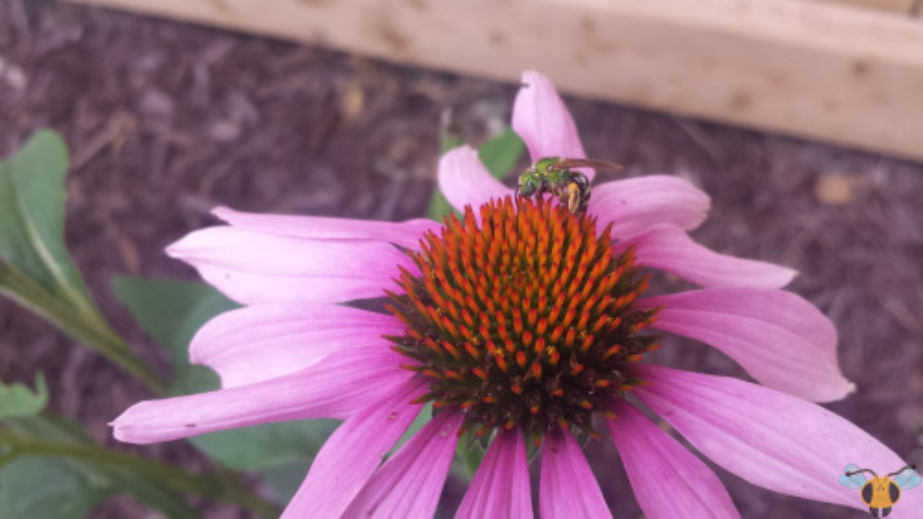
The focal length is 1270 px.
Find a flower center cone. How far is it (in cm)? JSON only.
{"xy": [523, 318], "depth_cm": 14.8}
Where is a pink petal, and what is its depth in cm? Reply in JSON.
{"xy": [270, 399], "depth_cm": 13.4}
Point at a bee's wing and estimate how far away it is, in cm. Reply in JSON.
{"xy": [587, 165], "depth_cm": 14.5}
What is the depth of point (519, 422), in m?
0.145
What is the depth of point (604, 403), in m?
0.146
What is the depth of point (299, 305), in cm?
14.8
